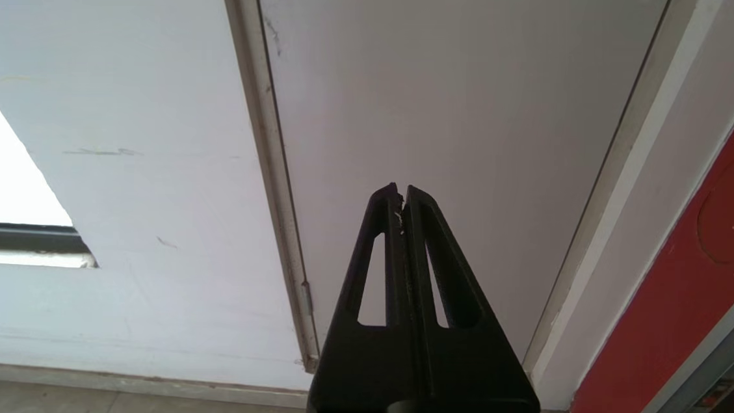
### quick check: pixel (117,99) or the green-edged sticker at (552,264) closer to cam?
I'd need a view that shows the green-edged sticker, and this one doesn't.

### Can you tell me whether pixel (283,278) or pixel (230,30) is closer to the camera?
Pixel (230,30) is nearer the lens.

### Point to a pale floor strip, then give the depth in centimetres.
(108,410), 117.6 cm

